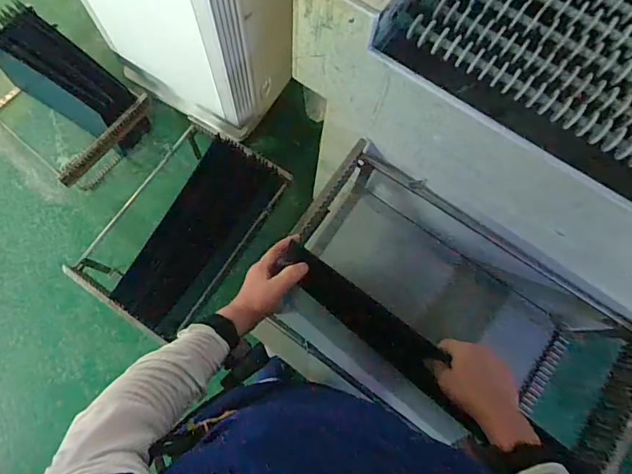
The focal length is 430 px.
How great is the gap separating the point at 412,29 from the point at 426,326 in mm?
749

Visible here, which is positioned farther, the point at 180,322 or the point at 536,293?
the point at 180,322

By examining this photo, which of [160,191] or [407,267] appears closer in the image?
[407,267]

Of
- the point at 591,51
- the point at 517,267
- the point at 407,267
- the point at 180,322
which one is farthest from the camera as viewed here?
the point at 180,322

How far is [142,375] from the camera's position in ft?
1.586

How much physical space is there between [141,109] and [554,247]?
150.8 centimetres

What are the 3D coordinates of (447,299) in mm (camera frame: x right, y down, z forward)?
(325, 154, 1142)

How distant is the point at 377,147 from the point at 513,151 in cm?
31.0

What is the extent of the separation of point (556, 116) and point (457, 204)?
263 millimetres

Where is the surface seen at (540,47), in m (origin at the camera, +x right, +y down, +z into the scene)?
(0.354, -0.303, 0.711)

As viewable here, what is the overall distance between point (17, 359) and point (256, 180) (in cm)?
107.2

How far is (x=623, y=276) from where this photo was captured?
0.776 meters

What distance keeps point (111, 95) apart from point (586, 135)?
148.0 cm

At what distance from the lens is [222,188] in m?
1.482

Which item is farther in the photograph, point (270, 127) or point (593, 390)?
point (270, 127)

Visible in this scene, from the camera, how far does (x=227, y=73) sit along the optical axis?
125.3 centimetres

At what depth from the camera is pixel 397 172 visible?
940mm

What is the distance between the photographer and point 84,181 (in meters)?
1.648

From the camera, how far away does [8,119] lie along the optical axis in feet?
5.467

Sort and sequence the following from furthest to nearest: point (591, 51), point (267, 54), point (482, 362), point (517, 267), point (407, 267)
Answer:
point (267, 54), point (407, 267), point (517, 267), point (591, 51), point (482, 362)

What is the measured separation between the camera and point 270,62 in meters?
1.536

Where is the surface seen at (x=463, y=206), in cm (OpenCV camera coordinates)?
(29.1, -6.3, 90.3)

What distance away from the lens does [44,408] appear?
1448mm
